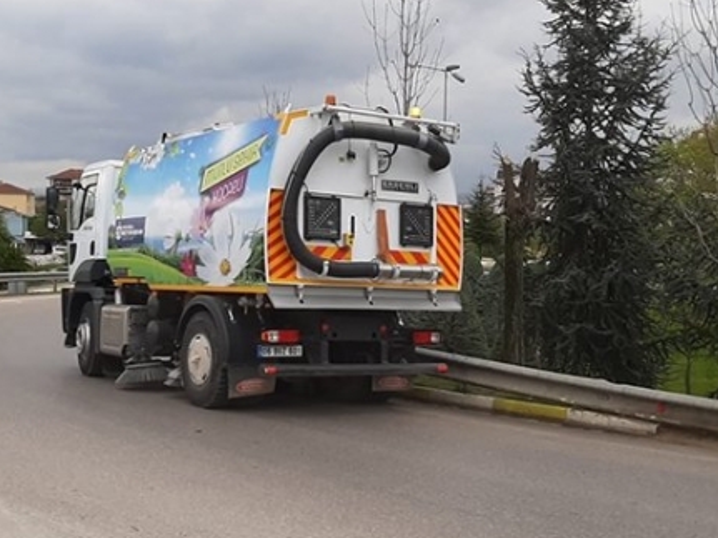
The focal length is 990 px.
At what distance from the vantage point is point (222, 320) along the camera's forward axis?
10.3m

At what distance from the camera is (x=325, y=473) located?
755 cm

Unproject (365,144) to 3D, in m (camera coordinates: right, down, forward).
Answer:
(0.07, -1.31, 10.46)

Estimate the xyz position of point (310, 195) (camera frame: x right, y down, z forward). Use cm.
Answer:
(-49, -74, 1001)

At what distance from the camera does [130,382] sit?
12.0m

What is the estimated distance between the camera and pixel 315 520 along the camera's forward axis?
6.17 m

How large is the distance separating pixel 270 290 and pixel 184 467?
2.54 meters

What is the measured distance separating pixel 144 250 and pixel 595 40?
30.2ft

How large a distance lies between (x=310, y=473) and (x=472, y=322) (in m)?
9.66

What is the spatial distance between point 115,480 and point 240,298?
3.52m

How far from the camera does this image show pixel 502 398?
10.8m

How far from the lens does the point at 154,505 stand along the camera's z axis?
6.44 meters

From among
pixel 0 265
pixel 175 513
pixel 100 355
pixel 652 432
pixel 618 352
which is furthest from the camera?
pixel 0 265

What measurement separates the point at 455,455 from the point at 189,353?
3.85 m

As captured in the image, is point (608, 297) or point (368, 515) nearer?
point (368, 515)

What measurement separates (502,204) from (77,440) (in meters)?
7.81

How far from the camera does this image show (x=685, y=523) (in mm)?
6224

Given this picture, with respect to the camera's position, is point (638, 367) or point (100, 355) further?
point (638, 367)

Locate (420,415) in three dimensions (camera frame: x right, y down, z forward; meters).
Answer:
(0.65, 1.55, 10.52)

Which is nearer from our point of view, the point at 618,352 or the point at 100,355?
the point at 100,355

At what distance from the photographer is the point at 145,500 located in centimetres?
656

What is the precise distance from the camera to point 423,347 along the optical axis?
11.6 meters

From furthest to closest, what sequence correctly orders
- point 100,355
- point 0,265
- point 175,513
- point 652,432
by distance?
1. point 0,265
2. point 100,355
3. point 652,432
4. point 175,513
